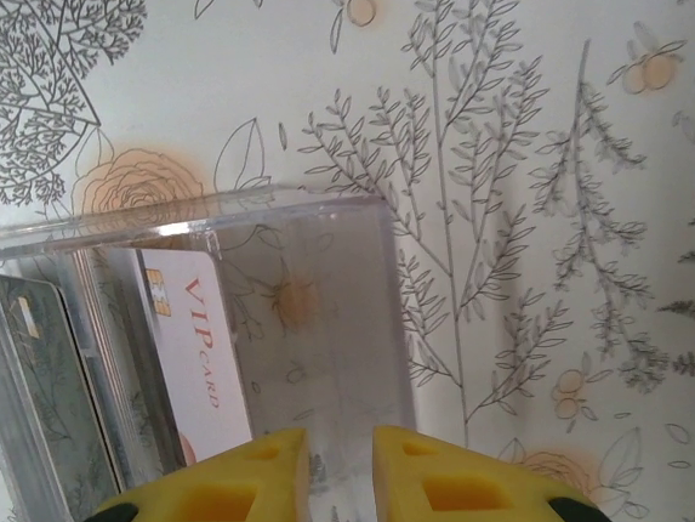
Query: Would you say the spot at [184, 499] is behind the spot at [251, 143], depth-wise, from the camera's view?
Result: No
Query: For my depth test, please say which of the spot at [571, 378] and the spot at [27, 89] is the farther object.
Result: spot at [571, 378]
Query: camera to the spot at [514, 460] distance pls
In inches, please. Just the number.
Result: 6.8
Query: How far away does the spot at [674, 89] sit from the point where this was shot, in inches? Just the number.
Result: 5.9
